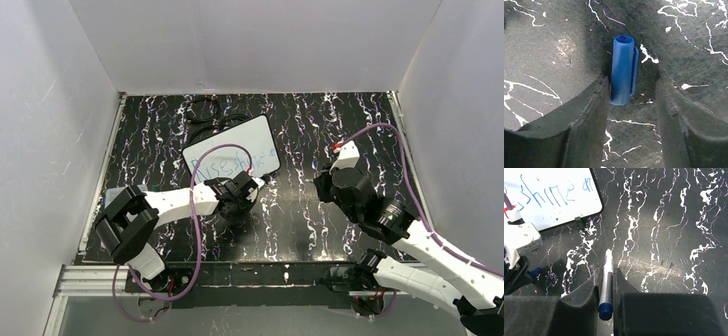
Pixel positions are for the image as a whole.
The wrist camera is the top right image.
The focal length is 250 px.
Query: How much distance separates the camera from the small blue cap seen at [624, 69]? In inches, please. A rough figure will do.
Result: 5 inches
